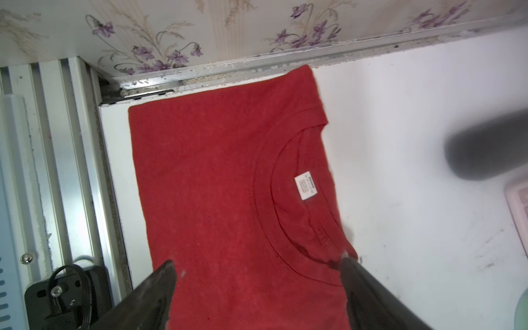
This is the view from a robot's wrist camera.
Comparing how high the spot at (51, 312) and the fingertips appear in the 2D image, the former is lower.
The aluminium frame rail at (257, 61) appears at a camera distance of 29 centimetres.
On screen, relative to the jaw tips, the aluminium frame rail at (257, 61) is higher.
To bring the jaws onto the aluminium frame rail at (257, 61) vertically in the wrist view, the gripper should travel 9 centimetres up.
